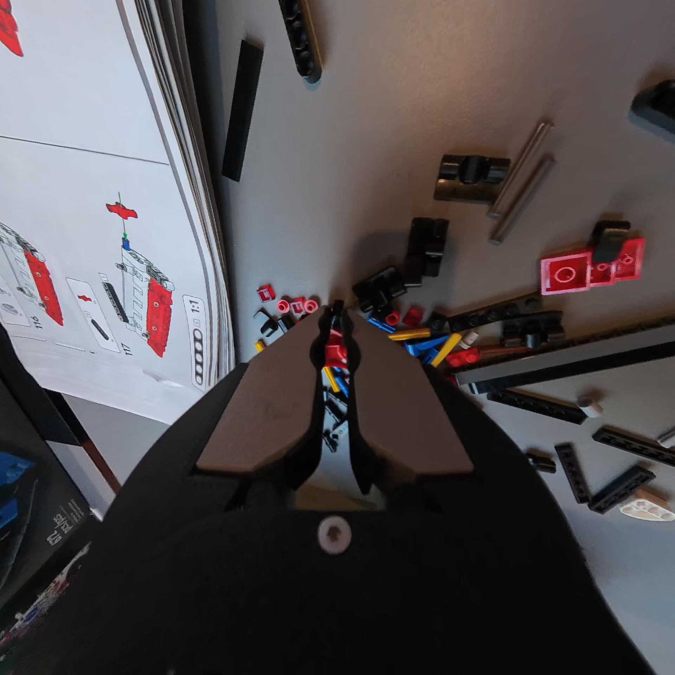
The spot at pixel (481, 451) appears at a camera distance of 7 centimetres.
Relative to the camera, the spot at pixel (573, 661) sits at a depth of 4 centimetres.
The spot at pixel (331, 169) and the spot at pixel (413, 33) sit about 5 centimetres from each other.
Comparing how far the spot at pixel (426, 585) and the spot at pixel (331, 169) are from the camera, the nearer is the spot at pixel (426, 585).
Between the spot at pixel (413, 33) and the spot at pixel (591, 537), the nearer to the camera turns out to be the spot at pixel (413, 33).
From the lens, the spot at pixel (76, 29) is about 9 centimetres away.
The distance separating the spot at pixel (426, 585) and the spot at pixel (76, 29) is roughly 17 centimetres.
